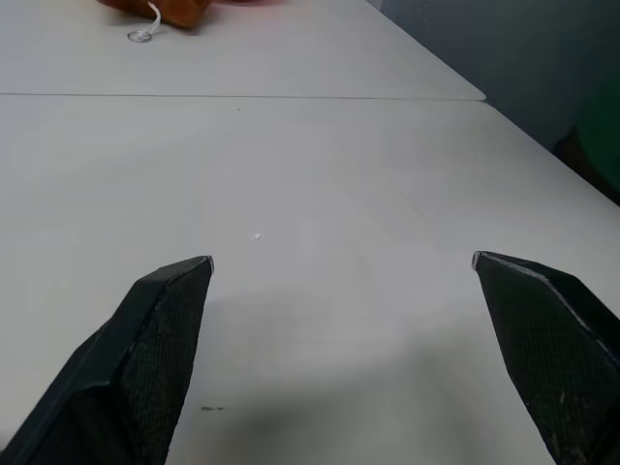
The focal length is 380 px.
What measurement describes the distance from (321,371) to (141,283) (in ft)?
0.220

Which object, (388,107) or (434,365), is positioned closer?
(434,365)

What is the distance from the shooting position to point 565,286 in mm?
72

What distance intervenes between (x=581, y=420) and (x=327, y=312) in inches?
3.26

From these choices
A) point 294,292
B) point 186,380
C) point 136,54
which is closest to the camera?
point 186,380

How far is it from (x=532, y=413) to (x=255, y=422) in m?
0.066

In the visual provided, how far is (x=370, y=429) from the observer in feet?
0.353

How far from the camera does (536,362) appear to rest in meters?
0.075

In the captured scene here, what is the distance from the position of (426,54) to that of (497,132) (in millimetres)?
171

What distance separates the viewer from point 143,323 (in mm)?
64

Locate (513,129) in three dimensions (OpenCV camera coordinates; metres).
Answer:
(0.173, -0.083, 0.311)

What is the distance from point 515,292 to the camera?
8.3 cm

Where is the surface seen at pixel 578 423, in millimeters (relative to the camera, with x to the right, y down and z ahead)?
(47, 33, 64)

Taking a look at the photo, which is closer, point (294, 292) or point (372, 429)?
point (372, 429)

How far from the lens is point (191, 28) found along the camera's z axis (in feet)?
1.079

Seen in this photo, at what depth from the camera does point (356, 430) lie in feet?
0.351

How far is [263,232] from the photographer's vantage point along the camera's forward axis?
164 mm

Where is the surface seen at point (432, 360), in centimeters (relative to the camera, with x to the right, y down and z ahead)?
(4.2, 4.3, 12.3)

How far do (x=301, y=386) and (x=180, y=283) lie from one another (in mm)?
55

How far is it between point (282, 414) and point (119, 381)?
60 mm

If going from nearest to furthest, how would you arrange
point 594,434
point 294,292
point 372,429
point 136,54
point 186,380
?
point 594,434, point 186,380, point 372,429, point 294,292, point 136,54

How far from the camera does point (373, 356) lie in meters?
0.125

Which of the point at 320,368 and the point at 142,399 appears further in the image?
the point at 320,368
